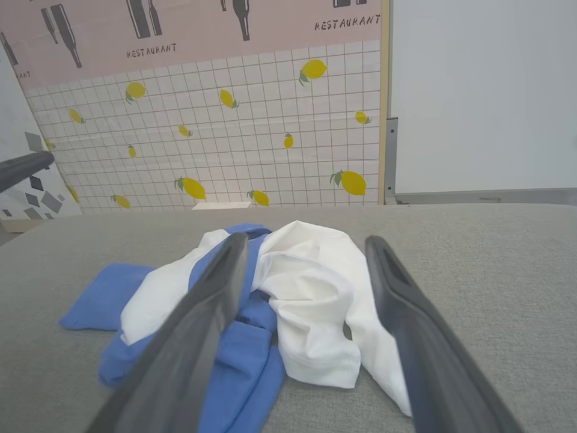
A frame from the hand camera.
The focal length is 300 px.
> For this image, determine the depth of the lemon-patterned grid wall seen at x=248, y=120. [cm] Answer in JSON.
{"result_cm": 95.0}
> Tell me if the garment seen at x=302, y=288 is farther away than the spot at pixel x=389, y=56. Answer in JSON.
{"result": false}
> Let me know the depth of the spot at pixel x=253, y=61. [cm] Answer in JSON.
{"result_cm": 86.4}
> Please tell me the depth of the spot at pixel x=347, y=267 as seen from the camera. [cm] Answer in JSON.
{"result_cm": 27.4}
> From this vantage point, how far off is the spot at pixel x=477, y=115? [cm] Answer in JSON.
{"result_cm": 94.8}
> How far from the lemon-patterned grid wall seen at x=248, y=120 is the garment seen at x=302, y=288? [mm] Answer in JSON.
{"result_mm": 793}
